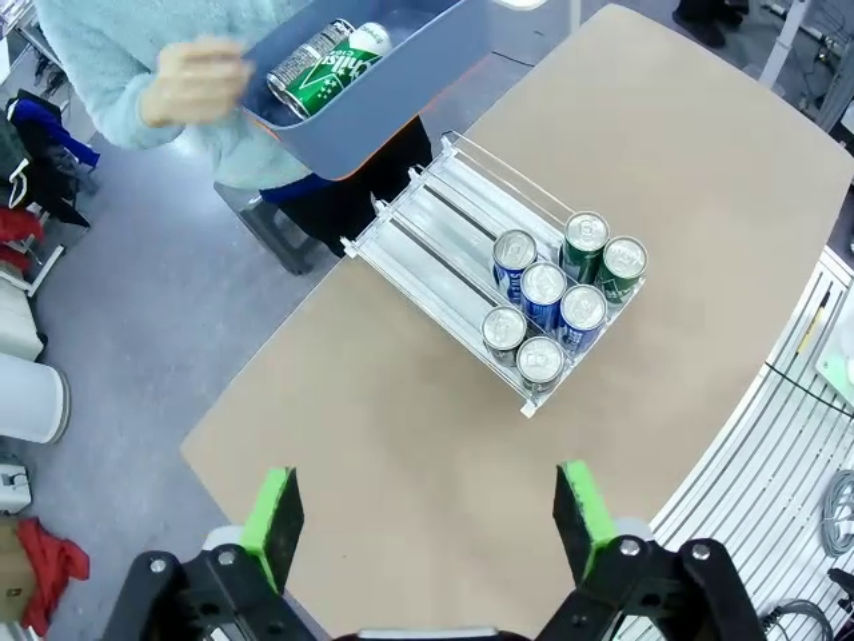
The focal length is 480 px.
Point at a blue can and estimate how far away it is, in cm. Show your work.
Location: (543, 279)
Edges: (522, 297), (562, 297)
Size in the image = 562 - 522 = 40 px
True size ≈ 4.5 cm
Distance from the camera = focal length * true size / size in the image = 480 * 4.5 / 40 = 54.0 cm
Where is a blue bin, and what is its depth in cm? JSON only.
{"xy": [441, 36], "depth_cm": 45.7}
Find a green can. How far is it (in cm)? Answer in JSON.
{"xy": [623, 257], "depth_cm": 51.1}
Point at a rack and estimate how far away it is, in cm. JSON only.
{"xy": [429, 241], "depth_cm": 71.6}
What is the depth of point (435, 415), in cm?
65.1
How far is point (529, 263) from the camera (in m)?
0.534
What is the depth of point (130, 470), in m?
1.708
